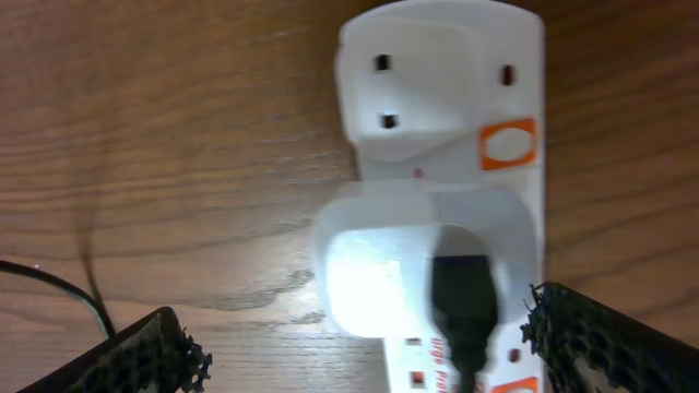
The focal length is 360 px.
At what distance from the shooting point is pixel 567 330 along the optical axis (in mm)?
75

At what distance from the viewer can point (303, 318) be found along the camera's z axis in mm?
190

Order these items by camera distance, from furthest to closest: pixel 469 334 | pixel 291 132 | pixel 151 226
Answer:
pixel 151 226 → pixel 291 132 → pixel 469 334

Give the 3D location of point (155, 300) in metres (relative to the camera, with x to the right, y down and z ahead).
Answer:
(-0.109, 0.061, 0.201)

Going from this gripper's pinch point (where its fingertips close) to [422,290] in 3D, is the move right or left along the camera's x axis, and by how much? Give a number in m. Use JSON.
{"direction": "right", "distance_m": 0.025}

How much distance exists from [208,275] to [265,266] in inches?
1.35

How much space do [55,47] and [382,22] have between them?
6.25 inches

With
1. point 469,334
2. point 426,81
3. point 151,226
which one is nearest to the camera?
point 469,334

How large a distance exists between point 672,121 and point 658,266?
2.50 inches

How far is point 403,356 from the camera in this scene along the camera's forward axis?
154 millimetres

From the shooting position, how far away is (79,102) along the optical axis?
0.174m

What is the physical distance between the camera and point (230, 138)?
0.167 m

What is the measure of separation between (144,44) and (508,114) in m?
0.158

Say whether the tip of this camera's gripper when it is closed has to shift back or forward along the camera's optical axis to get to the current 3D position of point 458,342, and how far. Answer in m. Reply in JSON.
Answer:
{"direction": "back", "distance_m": 0.026}

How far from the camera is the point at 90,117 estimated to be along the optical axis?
0.574ft

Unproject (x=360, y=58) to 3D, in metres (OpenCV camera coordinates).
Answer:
(0.005, -0.046, 0.120)

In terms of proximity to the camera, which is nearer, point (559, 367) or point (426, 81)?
point (559, 367)

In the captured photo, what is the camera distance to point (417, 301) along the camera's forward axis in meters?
0.115

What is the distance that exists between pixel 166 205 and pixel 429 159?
13.7cm

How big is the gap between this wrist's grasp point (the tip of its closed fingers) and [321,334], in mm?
105

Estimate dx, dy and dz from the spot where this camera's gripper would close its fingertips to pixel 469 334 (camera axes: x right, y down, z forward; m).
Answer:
(0.024, -0.007, -0.026)

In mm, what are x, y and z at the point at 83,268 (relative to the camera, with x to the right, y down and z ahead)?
(-151, 42, 202)

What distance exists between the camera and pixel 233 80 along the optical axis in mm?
160

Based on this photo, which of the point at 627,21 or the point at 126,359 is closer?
the point at 126,359

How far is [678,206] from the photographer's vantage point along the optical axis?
0.478 feet

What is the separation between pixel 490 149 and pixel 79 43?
18.9 centimetres
